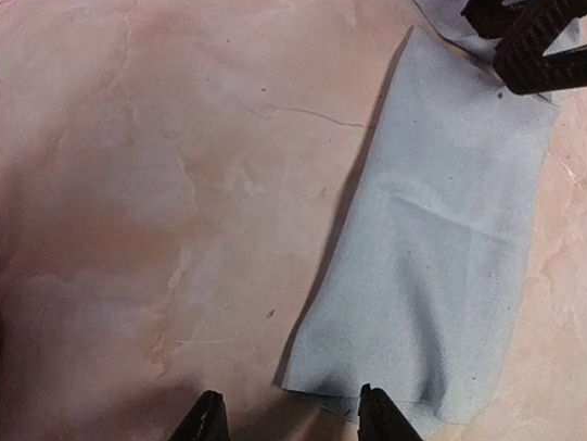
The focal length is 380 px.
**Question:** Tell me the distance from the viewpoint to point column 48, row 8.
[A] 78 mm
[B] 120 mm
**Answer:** B

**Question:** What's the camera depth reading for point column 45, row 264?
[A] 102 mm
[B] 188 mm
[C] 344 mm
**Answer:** A

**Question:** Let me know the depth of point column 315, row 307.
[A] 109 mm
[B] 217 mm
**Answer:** A

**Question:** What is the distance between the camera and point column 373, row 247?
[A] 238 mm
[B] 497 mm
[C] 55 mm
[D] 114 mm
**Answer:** D

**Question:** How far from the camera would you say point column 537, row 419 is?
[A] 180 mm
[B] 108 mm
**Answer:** B

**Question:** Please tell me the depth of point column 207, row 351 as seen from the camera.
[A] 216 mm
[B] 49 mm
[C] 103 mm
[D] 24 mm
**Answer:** C

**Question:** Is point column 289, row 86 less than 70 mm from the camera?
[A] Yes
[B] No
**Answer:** B

